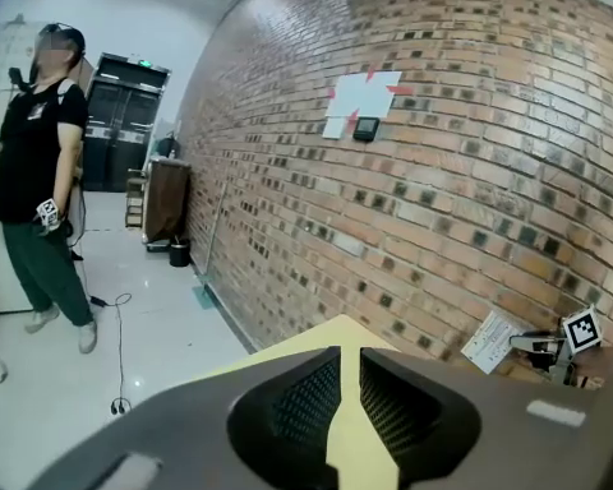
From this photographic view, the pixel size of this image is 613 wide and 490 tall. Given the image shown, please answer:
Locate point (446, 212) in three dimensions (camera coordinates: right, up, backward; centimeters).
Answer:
(39.2, 10.1, -45.4)

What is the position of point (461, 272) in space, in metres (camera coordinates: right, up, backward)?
(0.428, -0.073, -0.423)

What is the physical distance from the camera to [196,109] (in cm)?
248.3

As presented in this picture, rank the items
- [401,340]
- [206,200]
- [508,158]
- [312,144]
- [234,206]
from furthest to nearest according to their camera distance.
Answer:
[206,200]
[234,206]
[312,144]
[401,340]
[508,158]

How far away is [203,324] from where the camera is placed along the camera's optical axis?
1.39m

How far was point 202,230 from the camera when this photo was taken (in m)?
1.82

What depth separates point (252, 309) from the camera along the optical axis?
1.18 meters

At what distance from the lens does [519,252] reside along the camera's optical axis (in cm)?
31.1

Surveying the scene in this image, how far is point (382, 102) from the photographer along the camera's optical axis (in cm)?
58.2

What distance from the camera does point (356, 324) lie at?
64.8cm

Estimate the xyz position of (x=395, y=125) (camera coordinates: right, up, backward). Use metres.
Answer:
(0.283, 0.416, -0.555)

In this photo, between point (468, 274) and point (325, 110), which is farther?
point (325, 110)

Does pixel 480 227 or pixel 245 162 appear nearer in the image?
pixel 480 227

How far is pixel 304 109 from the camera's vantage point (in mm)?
862

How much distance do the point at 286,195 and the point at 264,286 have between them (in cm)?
50.4

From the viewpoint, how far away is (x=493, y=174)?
1.166ft

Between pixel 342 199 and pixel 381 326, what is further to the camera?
pixel 342 199

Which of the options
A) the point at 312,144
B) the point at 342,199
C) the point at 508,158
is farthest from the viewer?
the point at 312,144

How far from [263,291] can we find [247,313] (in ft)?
0.93

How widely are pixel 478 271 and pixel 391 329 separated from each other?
0.34 m

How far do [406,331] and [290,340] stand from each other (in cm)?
37.1

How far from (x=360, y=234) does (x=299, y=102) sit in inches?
30.36

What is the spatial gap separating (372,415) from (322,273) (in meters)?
0.70
